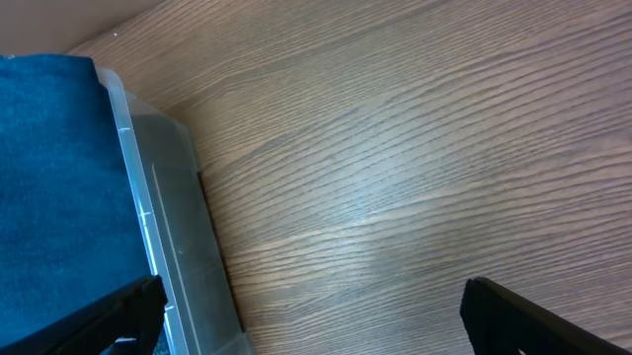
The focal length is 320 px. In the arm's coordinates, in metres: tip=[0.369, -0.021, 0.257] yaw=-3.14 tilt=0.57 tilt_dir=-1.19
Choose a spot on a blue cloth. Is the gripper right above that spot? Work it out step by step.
Blue cloth: at (91, 241)
Where the gripper would land: (370, 231)
Gap right in the picture ~ -0.247 m
Gap up in the picture ~ -0.008 m
Picture right, in the arm's axes = (cos(yaw), sin(yaw)) = (cos(-3.14), sin(-3.14)) = (-1.000, -0.002)
Picture up, in the arm's axes = (-sin(yaw), cos(yaw)) = (0.002, -1.000)
Move = gap right * picture right + gap up * picture up = -0.247 * (-1.000, -0.002) + (-0.008) * (0.002, -1.000) = (0.247, 0.008) m
Goal = tip + move = (0.369, -0.021) + (0.247, 0.008) = (0.616, -0.013) m
Length of the move = sqrt(0.247**2 + 0.008**2) = 0.247 m
Lined up (within 0.02 m)? 0.247 >= 0.02, so no
